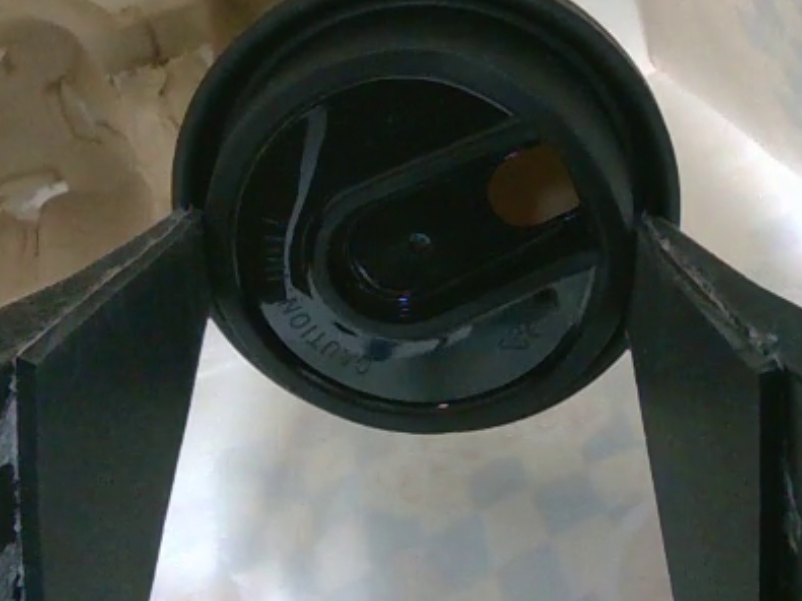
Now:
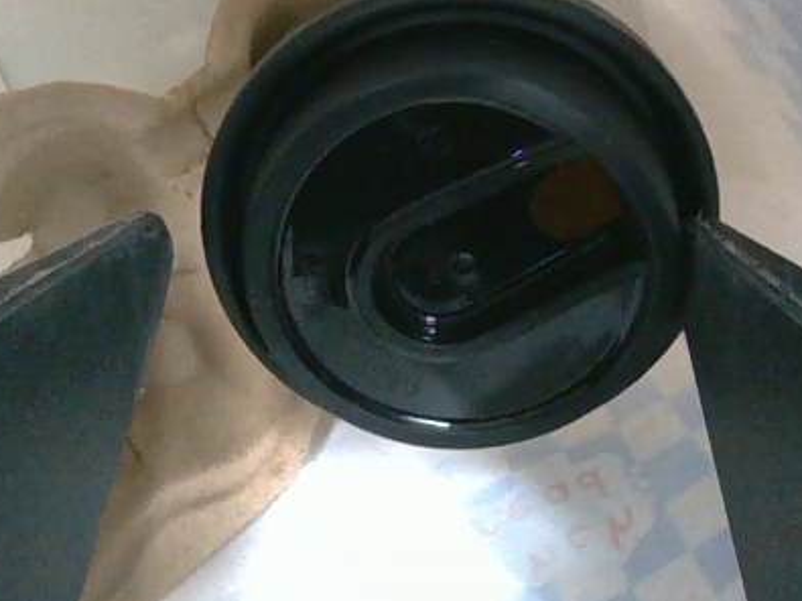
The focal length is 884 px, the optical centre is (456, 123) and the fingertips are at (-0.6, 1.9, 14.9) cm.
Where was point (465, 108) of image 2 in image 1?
[433, 87]
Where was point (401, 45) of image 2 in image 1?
[380, 21]
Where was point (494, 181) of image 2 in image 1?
[452, 161]
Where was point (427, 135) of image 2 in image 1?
[391, 108]
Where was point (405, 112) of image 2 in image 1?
[373, 85]
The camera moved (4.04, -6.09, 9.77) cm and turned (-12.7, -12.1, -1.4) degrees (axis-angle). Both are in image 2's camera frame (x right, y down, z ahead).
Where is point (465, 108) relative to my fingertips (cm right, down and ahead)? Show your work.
Same point in image 1: (433, 87)
Lens distortion: small
Corrected for the turn = (433, 87) rotated by (12.7, 12.1, 1.4) degrees = (628, -116)
Parallax in y = -116 − 108 = -224 px
Pixels from centre = -116 − 123 = -239 px
Depth = (focal length × move down − pixels from centre × move ahead) / parallax = (884 × (-6.09) − (-239) × 9.77) / (-224) = (-5383.56 − (-2335.03)) / (-224) = -3048.53 / (-224) = 13.6 cm
Right of the camera = (x − centre x) × depth / focal length = (465 − 456) × 13.6 / 884 = 0.1 cm
Down from the camera = (y − centre y) × depth / focal length = (108 − 123) × 13.6 / 884 = -0.2 cm
Offset = (right, down, depth) − fingertips = (0.1, -0.2, 13.6) − (-0.6, 1.9, 14.9) = (0.7, -2.1, -1.3) cm
Would the fingertips close on that exact spot? no
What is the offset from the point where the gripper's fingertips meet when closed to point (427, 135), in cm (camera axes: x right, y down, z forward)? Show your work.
Same point in image 1: (391, 108)
Lens distortion: small
Corrected for the turn = (391, 108) rotated by (12.7, 12.1, 1.4) degrees = (583, -93)
Parallax in y = -93 − 135 = -228 px
Pixels from centre = -93 − 123 = -216 px
Depth = (focal length × move down − pixels from centre × move ahead) / parallax = (884 × (-6.09) − (-216) × 9.77) / (-228) = (-5383.56 − (-2110.32)) / (-228) = -3273.24 / (-228) = 14.4 cm
Right of the camera = (x − centre x) × depth / focal length = (427 − 456) × 14.4 / 884 = -0.5 cm
Down from the camera = (y − centre y) × depth / focal length = (135 − 123) × 14.4 / 884 = 0.2 cm
Offset = (right, down, depth) − fingertips = (-0.5, 0.2, 14.4) − (-0.6, 1.9, 14.9) = (0.1, -1.7, -0.5) cm
Would the fingertips close on that exact spot? maybe
